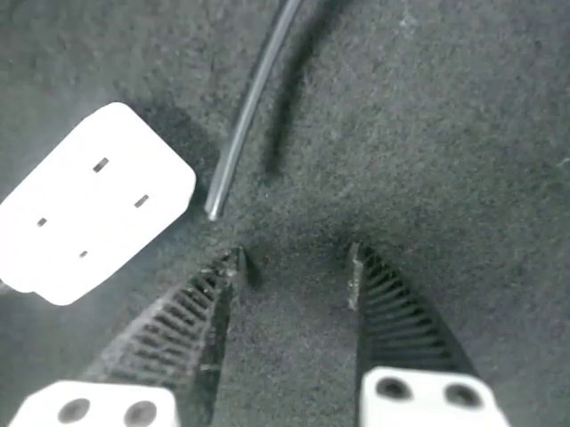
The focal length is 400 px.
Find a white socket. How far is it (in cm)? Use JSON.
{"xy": [93, 200], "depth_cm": 11.5}
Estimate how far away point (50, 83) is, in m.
0.11
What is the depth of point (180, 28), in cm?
10.9
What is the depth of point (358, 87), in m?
0.11
